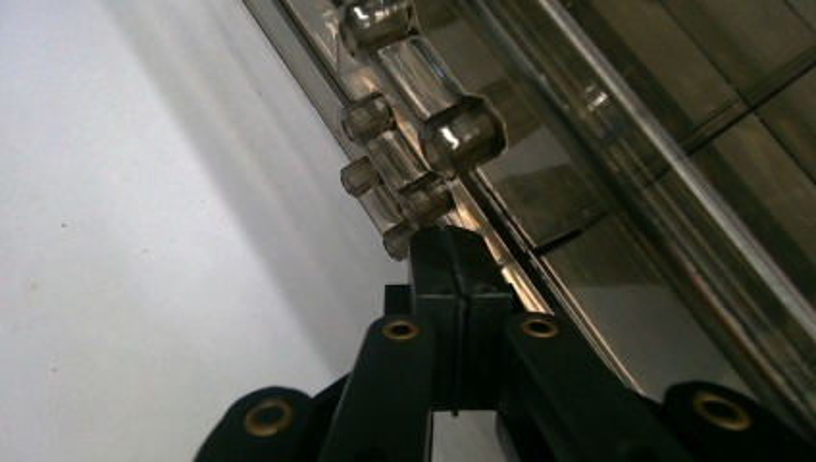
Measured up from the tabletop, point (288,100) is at 0 mm.
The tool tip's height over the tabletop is 38 mm.
